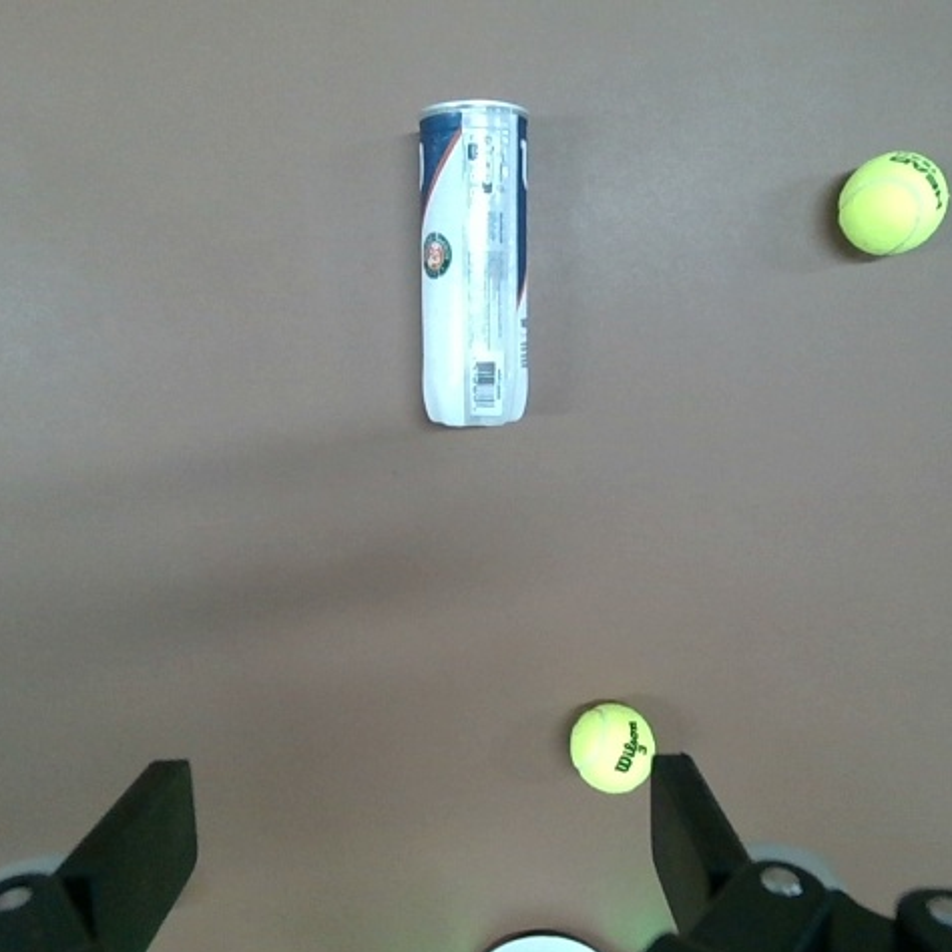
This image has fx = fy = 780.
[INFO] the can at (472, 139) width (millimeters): 70
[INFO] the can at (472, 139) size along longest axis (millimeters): 211
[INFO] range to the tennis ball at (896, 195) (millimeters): 514
